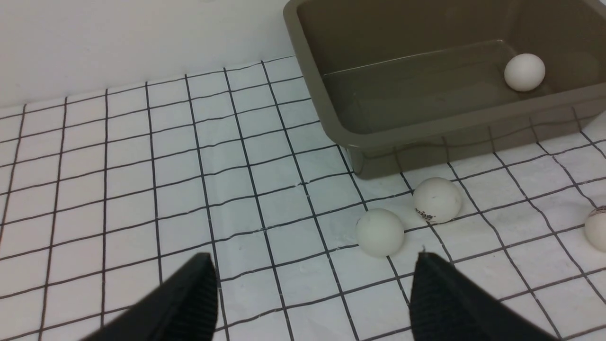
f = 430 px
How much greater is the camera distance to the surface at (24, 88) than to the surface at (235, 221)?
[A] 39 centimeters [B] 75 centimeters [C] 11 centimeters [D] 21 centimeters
[C] 11 centimeters
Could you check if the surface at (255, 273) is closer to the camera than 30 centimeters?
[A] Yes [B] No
[B] No
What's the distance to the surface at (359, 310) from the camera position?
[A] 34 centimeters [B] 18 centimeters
[A] 34 centimeters
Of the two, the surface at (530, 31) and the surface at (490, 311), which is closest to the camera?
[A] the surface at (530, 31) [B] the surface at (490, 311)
[B] the surface at (490, 311)
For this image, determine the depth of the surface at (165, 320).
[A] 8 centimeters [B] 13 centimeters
[A] 8 centimeters
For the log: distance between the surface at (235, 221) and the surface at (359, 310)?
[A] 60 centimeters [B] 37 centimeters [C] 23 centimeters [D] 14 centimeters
[D] 14 centimeters
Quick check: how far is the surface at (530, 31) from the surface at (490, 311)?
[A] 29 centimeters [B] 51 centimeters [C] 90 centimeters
[B] 51 centimeters
